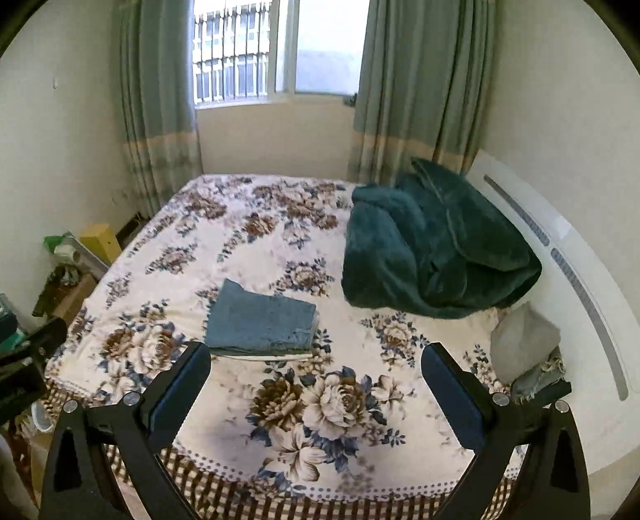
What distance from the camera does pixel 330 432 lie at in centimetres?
54.1

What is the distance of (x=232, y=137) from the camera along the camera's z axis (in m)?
1.65

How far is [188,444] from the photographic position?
0.45 meters

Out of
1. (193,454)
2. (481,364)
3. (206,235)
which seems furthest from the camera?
(206,235)

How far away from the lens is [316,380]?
2.142ft

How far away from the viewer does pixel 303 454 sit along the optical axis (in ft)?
1.60

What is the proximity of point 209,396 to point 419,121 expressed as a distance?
1815mm

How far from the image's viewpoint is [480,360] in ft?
2.32

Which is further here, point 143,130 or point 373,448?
point 143,130

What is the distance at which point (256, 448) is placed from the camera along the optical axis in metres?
0.48

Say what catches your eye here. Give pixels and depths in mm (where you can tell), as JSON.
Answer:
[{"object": "grey pillow", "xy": [523, 345], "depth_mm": 617}, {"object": "white headboard", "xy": [565, 246]}]

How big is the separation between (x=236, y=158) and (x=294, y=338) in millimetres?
1589

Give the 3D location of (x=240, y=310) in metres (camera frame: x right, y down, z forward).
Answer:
(-0.237, 0.150, 0.714)

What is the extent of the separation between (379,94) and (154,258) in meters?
1.56

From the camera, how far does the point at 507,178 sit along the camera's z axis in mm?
1072

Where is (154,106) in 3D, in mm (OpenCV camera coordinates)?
(-1251, -1202, 1362)

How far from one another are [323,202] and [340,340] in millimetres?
835

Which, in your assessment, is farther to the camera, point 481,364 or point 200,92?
point 200,92
